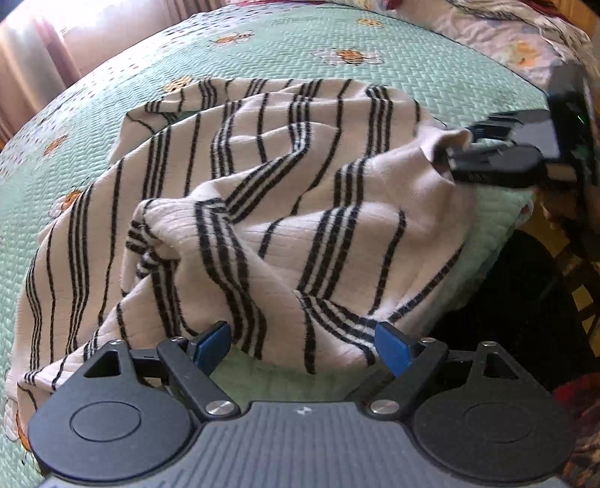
ok so the striped sweater @ (x=262, y=210) and the green quilted bedspread @ (x=430, y=71), which one is further away from the camera in this shot
Answer:
The green quilted bedspread
Next, the distance between the green quilted bedspread @ (x=430, y=71) and the striped sweater @ (x=262, y=210). (Unit: cm)
Answer:
Approximately 40.9 centimeters
Let me know the depth of the surface at (x=299, y=386). (Unit: cm)
Answer:
Approximately 17.8 centimeters
How far does the camera sit from the surface at (x=194, y=138) in cm?
Answer:
Approximately 29.4 centimeters
How far would I have to move to get from the surface at (x=278, y=112) to the surface at (x=194, y=138) in a straight line in cm?
Answer:
Approximately 10.6 centimeters
